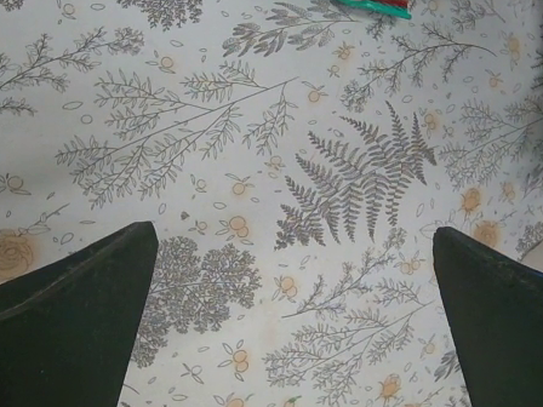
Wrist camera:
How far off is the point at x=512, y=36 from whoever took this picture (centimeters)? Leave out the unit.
40.9

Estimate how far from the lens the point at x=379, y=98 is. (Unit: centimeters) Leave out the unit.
36.8

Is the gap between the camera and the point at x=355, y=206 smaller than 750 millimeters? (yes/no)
Yes

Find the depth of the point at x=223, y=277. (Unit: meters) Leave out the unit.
0.338

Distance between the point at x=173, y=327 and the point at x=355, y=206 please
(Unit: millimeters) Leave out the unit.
160

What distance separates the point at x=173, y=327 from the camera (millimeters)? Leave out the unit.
330

